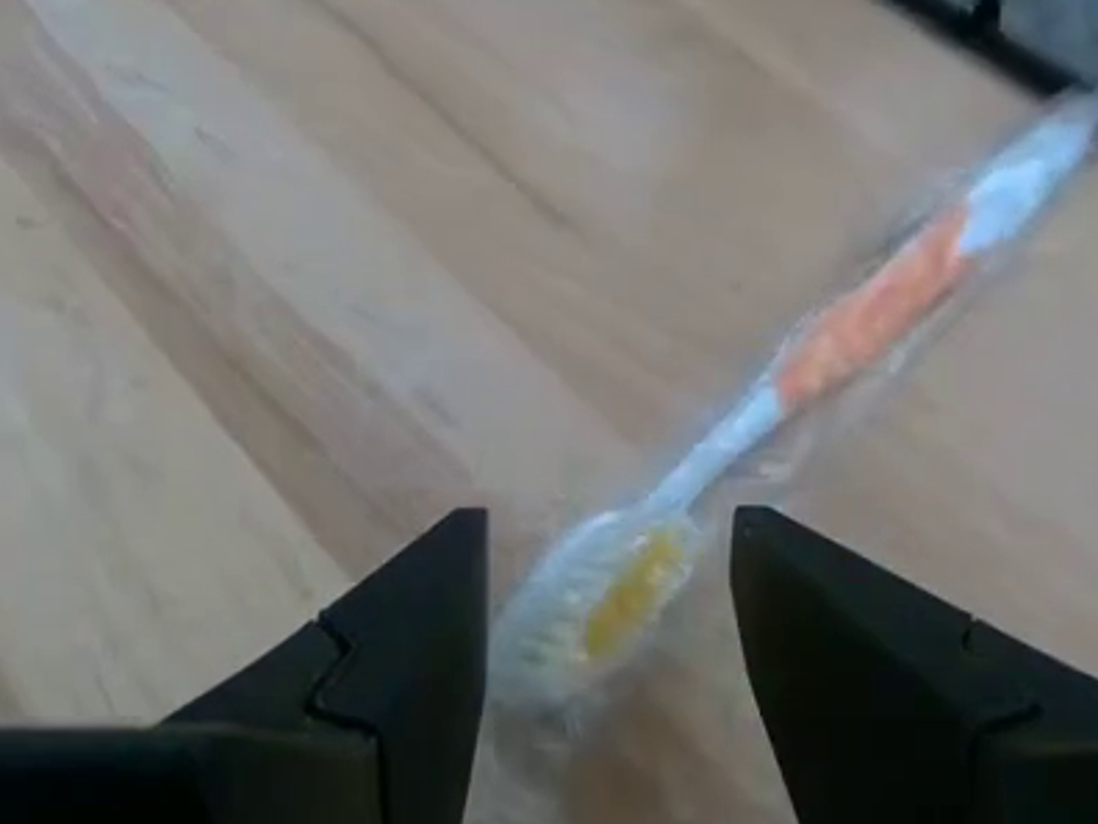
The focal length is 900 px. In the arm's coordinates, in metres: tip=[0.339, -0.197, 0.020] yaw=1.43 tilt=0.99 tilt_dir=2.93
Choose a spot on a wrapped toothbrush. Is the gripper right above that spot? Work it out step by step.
Wrapped toothbrush: pixel (794, 414)
Going straight down, the gripper lands at: (582, 599)
Gap right in the picture ≈ 0.036 m
Gap up in the picture ≈ 0.033 m
Picture right, in the arm's axes = (cos(yaw), sin(yaw)) = (cos(1.43), sin(1.43)) = (0.140, 0.990)
Picture up, in the arm's axes = (-sin(yaw), cos(yaw)) = (-0.990, 0.140)
Move = gap right × picture right + gap up × picture up = 0.036 × (0.140, 0.990) + 0.033 × (-0.990, 0.140) = (-0.028, 0.040) m
Target = tip + move = (0.339, -0.197) + (-0.028, 0.040) = (0.311, -0.157) m
Distance to move = √((-0.028)² + 0.040²) = 0.049 m
Lined up (within 0.02 m)? 0.049 ≥ 0.02, so no
